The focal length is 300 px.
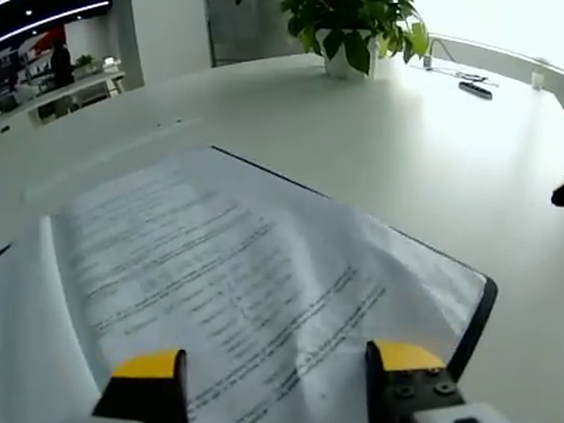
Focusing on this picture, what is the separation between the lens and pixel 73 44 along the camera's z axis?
14.152 feet

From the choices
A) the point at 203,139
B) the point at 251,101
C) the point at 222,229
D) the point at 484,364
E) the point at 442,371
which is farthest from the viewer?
the point at 251,101

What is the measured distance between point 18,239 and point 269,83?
59.8 centimetres

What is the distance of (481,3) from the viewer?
1.29 meters

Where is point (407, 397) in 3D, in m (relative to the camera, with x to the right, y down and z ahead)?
(0.035, 0.051, 0.065)

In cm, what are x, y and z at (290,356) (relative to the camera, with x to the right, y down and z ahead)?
(0.4, 6.2, 11.7)

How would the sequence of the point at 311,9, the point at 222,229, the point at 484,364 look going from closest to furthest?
the point at 484,364 < the point at 222,229 < the point at 311,9

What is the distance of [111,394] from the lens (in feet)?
0.21

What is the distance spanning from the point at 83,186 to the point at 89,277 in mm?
185

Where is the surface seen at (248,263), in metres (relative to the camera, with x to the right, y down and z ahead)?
(-0.019, 0.030, 0.166)

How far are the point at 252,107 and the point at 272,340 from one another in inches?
16.74

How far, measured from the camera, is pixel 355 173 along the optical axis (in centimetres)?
26.8

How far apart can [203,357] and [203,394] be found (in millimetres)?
18

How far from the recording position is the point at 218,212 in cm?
21.1

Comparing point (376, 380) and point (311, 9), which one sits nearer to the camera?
point (376, 380)

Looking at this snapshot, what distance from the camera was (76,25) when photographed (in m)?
4.14

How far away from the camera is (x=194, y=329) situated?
0.13m

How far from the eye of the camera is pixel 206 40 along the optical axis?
2524 mm

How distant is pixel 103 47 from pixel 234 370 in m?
7.05

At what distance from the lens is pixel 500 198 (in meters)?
0.23

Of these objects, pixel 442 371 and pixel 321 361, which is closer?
pixel 442 371

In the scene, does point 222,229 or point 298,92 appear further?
point 298,92

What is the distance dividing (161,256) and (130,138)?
12.44 inches
